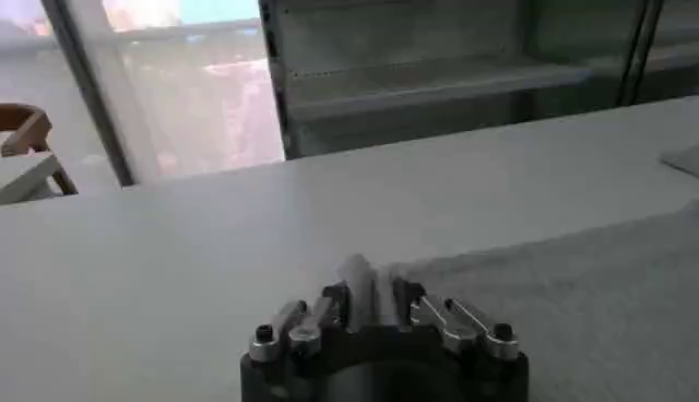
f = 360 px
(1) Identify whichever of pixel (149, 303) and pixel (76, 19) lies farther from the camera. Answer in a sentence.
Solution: Pixel (76, 19) is more distant.
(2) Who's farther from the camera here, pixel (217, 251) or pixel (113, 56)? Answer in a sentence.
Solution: It's pixel (113, 56).
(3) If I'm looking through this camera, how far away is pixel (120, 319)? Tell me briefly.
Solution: 8.3 in or so.
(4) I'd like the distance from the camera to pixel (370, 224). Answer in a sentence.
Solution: It's about 11.0 in away.
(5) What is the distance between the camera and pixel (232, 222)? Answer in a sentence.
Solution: It's roughly 11.6 in from the lens.
